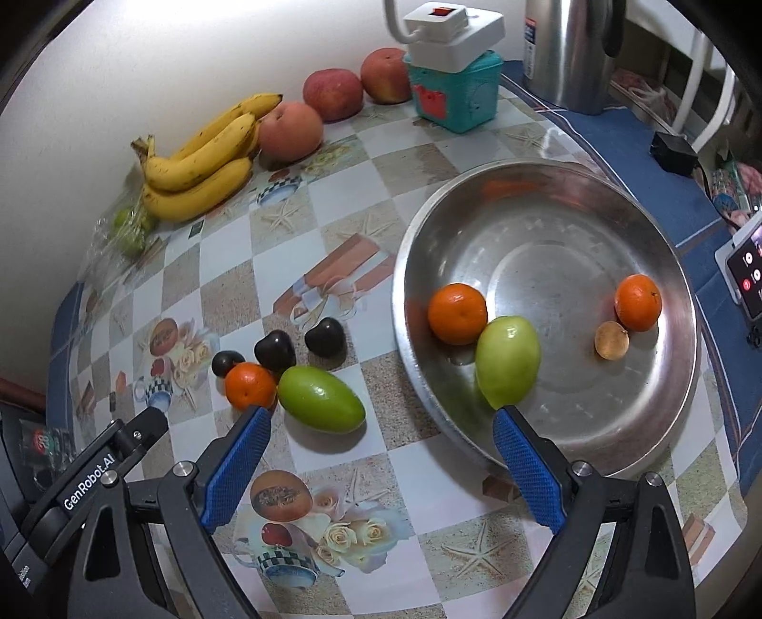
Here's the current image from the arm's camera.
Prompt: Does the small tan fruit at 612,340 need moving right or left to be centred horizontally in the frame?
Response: left

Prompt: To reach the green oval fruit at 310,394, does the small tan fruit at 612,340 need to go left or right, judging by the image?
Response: left

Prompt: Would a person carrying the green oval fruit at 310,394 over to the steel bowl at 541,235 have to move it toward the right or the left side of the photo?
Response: right

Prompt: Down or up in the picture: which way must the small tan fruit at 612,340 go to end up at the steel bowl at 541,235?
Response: up

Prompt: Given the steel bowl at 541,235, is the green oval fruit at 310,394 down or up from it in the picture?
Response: down

